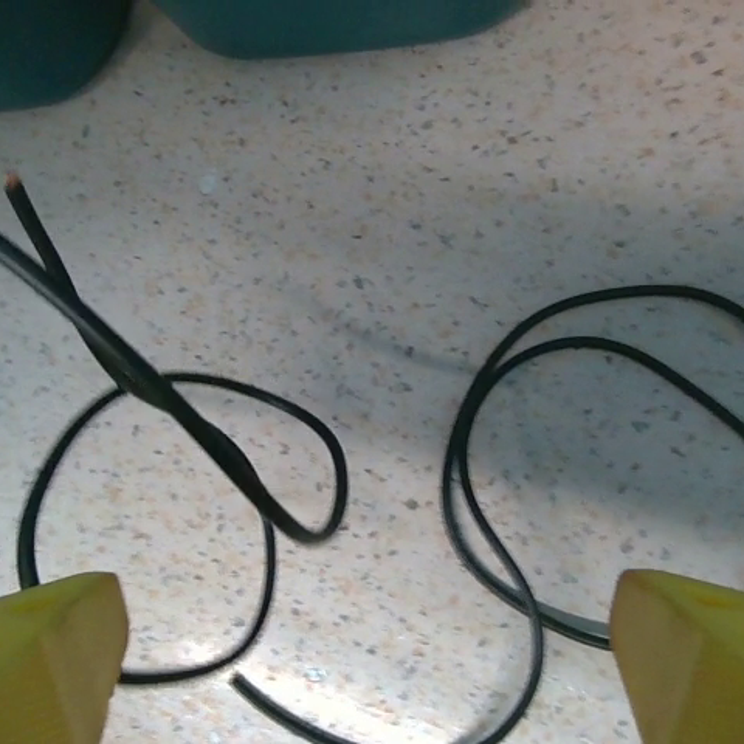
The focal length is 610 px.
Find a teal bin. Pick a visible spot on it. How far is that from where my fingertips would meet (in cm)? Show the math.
Where the fingertips would meet: at (367, 603), depth ≈ 9.3 cm
Teal bin: at (248, 30), depth ≈ 19.5 cm
Ahead = object depth − fingertip depth = 19.5 − 9.3 = 10.2 cm
Right of the fingertips ≈ -3.7 cm
Down from the fingertips ≈ -14.7 cm
Straight-line distance = √(ahead² + right² + down²) = √(10.2² + (-3.7)² + (-14.7)²) = 18.3 cm
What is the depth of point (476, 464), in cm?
18.5
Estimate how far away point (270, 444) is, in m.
0.204
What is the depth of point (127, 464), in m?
0.219
